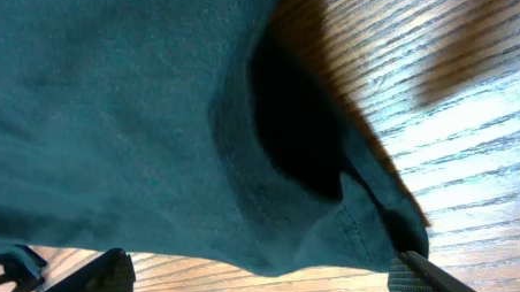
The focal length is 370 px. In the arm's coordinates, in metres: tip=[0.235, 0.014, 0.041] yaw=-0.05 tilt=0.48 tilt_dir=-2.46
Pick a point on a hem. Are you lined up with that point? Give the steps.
Hem: at (131, 238)
Spot straight below the gripper: (314, 138)
Offset right in the picture ≈ -0.109 m
Offset up in the picture ≈ -0.126 m
Picture right, in the arm's axes = (cos(yaw), sin(yaw)) = (cos(-0.05), sin(-0.05)) = (0.999, -0.050)
Picture up, in the arm's axes = (-sin(yaw), cos(yaw)) = (0.050, 0.999)
Move = offset right · picture right + offset up · picture up = -0.109 · (0.999, -0.050) + (-0.126) · (0.050, 0.999) = (-0.115, -0.120) m
Goal = tip + move = (0.235, 0.014) + (-0.115, -0.120) = (0.120, -0.106) m
Length of the move = √((-0.115)² + (-0.120)²) = 0.166 m
Lined up (within 0.02 m)? 0.166 ≥ 0.02, so no
